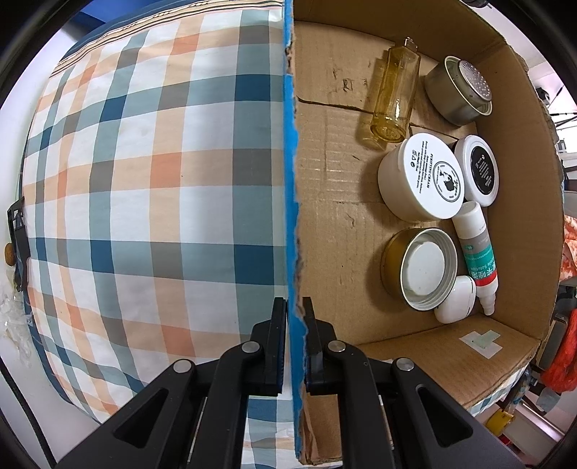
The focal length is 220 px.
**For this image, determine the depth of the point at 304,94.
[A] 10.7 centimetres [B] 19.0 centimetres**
B

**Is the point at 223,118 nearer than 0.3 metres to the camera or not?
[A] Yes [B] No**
A

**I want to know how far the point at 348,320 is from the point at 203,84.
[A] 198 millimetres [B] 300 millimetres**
B

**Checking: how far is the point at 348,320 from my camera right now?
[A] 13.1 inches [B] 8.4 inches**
B

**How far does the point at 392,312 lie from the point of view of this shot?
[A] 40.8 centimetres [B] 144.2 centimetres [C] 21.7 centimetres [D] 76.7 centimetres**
C

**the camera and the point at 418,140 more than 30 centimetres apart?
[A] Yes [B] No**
B

